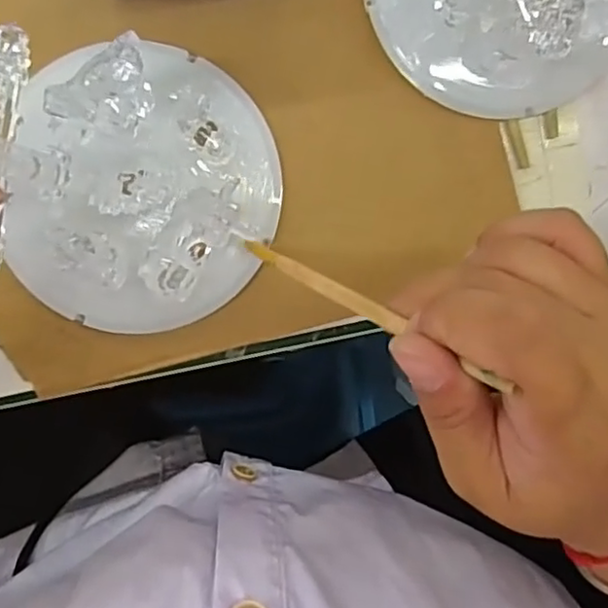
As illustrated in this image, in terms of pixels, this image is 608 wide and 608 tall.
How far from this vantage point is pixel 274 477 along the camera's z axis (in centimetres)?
32.1

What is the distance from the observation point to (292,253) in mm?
308

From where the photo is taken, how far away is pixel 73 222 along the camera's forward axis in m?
0.291

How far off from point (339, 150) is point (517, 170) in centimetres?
8.8

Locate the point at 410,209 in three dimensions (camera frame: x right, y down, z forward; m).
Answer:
(0.052, -0.046, 0.310)

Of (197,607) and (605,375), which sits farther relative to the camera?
(197,607)

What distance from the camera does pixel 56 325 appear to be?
11.95 inches

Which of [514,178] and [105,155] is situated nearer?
[105,155]

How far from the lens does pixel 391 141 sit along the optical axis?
0.305 meters

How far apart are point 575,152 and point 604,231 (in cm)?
4.2

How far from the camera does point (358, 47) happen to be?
29.6 cm

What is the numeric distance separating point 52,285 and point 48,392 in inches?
2.11

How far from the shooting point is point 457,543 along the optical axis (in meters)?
0.270

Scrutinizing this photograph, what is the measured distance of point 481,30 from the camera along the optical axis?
0.944 ft

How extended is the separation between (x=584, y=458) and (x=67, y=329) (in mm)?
227

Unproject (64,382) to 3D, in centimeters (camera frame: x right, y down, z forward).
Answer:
(-11.3, 3.6, 31.0)

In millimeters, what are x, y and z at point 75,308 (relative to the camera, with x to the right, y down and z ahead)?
(-104, 2, 298)

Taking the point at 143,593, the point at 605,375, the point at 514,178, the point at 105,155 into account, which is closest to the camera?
the point at 605,375

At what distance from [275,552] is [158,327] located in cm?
11.6

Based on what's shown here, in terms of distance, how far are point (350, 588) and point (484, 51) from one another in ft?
0.767

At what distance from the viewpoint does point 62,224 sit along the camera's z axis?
0.290m

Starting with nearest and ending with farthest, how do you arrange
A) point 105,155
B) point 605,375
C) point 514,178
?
point 605,375 → point 105,155 → point 514,178

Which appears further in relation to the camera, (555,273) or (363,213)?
(363,213)
